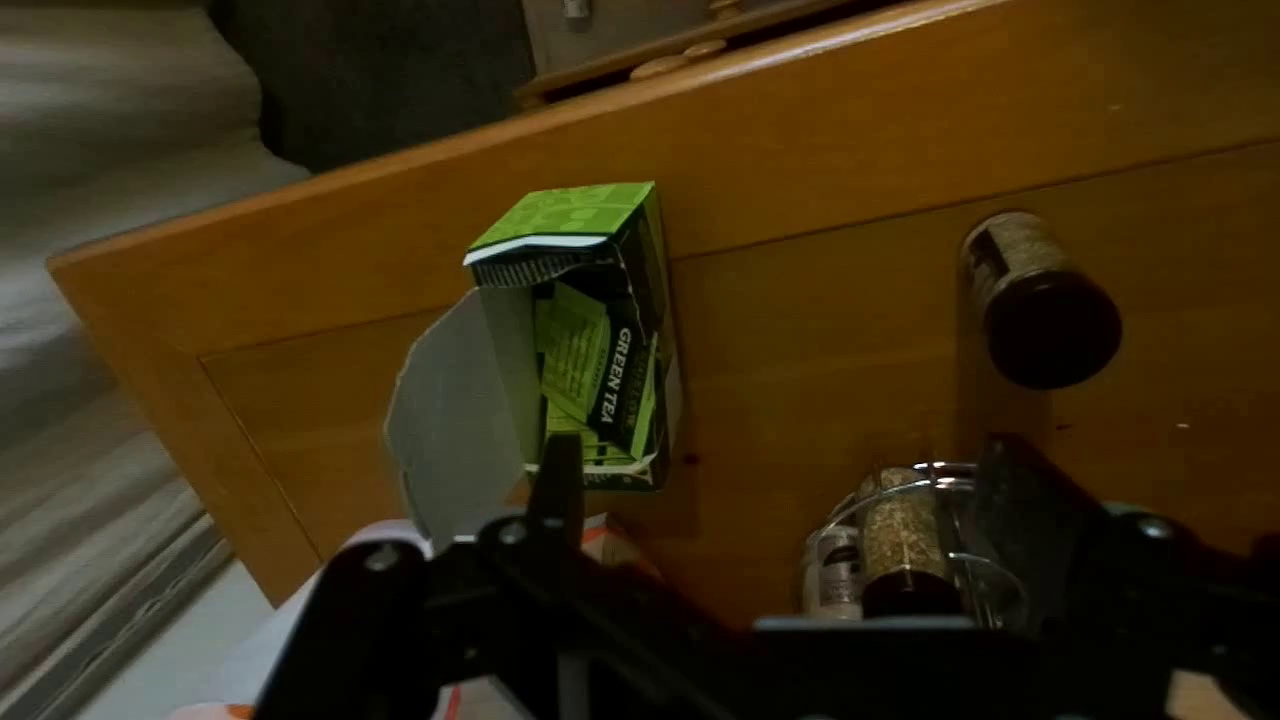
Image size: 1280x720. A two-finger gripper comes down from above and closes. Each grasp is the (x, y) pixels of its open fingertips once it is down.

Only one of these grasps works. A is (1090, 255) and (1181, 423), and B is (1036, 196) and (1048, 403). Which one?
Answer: B

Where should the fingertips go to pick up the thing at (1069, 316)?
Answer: [[954, 346], [1121, 262]]

